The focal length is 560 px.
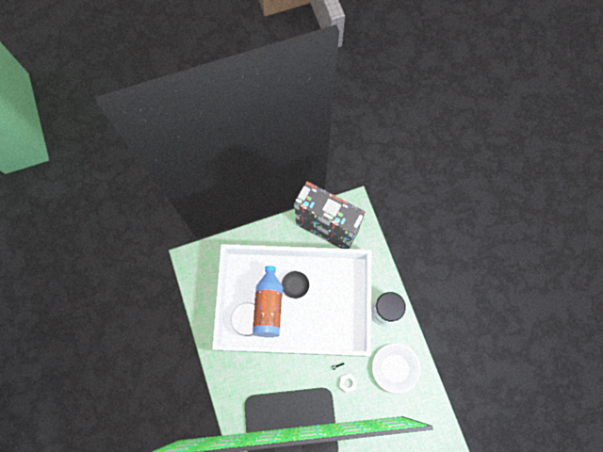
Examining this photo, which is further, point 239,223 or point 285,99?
point 239,223

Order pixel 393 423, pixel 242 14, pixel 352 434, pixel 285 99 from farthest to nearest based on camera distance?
pixel 242 14, pixel 285 99, pixel 393 423, pixel 352 434

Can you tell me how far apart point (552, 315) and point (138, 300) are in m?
1.707

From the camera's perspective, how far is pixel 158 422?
2.200m

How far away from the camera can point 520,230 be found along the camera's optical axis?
2401mm

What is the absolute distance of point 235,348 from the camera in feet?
4.457

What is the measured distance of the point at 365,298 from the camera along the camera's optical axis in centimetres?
145.4

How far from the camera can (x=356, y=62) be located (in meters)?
2.630

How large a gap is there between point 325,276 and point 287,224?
0.175 metres

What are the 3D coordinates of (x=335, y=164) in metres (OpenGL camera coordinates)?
(0.153, 0.274, -2.491)

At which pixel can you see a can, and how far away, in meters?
[243, 319], 1.414 meters

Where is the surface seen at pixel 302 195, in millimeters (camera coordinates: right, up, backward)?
(3, 73, -1340)

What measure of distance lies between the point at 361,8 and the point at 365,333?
185.6 centimetres

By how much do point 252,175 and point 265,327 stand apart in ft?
2.457

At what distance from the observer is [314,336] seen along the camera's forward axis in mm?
1436

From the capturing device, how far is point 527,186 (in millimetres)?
2454

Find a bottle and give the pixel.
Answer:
[268, 305]

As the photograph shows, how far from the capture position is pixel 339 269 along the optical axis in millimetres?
1483

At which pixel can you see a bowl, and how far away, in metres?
(396, 368), 1.411 metres

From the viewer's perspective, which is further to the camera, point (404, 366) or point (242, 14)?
point (242, 14)
